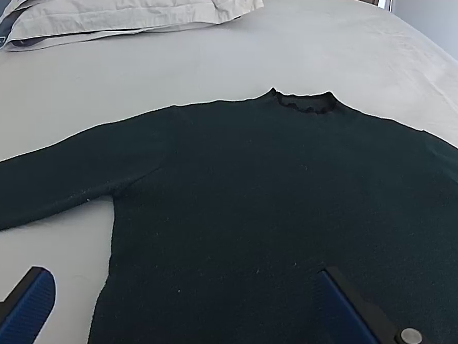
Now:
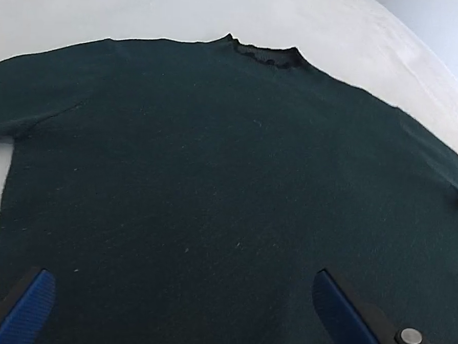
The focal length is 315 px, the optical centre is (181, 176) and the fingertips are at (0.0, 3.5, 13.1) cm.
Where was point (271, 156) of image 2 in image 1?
[315, 195]
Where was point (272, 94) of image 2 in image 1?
[313, 141]
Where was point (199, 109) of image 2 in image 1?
[256, 162]
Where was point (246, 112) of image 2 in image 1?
[293, 160]
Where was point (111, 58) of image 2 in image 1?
[177, 123]
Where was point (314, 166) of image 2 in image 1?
[350, 198]
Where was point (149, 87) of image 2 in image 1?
[214, 148]
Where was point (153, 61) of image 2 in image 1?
[212, 122]
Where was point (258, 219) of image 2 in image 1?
[307, 246]
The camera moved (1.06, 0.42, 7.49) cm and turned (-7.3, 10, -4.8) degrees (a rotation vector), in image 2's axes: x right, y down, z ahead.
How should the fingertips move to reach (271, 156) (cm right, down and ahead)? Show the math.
In image 1: (315, 195)
Lens distortion: too large to triangulate
Depth ≈ 25.7 cm
Right of the camera ≈ 7.6 cm
Down from the camera ≈ -1.7 cm
From the fingertips = (right, down, depth) − fingertips = (7.6, -1.7, 25.7) − (0.0, 3.5, 13.1) = (7.6, -5.2, 12.6) cm
Between the fingers? no
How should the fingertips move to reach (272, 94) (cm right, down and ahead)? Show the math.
In image 1: (313, 141)
Lens distortion: too large to triangulate
Depth ≈ 32.0 cm
Right of the camera ≈ 9.8 cm
Down from the camera ≈ -8.8 cm
From the fingertips = (right, down, depth) − fingertips = (9.8, -8.8, 32.0) − (0.0, 3.5, 13.1) = (9.8, -12.3, 18.9) cm
Between the fingers? no
